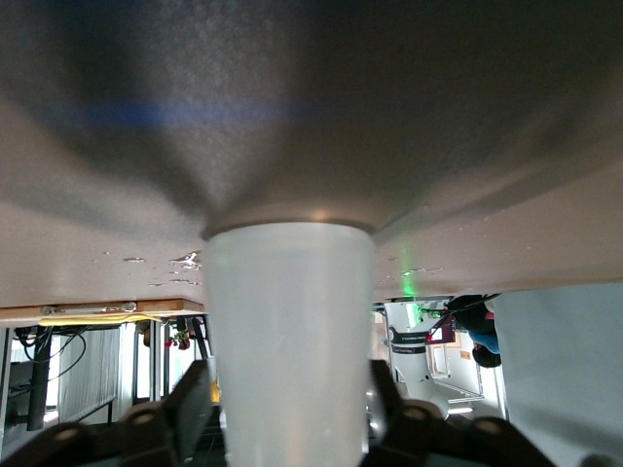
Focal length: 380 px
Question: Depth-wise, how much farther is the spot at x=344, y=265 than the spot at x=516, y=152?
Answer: Measured from the camera, the spot at x=344, y=265 sits behind the spot at x=516, y=152 by 5.5 centimeters.

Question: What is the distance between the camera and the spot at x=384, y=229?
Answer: The spot at x=384, y=229 has a depth from the camera of 15.2 centimeters.

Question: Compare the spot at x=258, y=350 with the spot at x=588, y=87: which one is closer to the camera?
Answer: Comparing the spot at x=258, y=350 with the spot at x=588, y=87, the nearer to the camera is the spot at x=588, y=87.

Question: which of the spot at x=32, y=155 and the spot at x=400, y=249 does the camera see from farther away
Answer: Ranking the spot at x=32, y=155 and the spot at x=400, y=249 by depth, the farther comes out as the spot at x=400, y=249.

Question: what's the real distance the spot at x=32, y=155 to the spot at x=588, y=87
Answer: The spot at x=588, y=87 lies at a distance from the spot at x=32, y=155 of about 9.8 centimeters.

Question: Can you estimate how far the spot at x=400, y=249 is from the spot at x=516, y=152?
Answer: As the crow flies, the spot at x=516, y=152 to the spot at x=400, y=249 is 12.4 centimeters.

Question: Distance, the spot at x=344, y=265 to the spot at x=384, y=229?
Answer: From the spot at x=344, y=265 to the spot at x=384, y=229 it is 2.6 centimeters.

